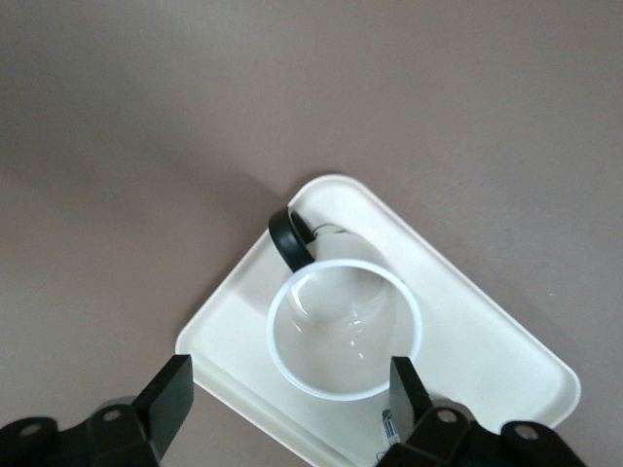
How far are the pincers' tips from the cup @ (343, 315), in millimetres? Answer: 154
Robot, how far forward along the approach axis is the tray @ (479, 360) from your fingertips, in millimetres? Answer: 157
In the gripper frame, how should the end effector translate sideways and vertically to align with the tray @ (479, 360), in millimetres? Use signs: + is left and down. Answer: [-153, 58]
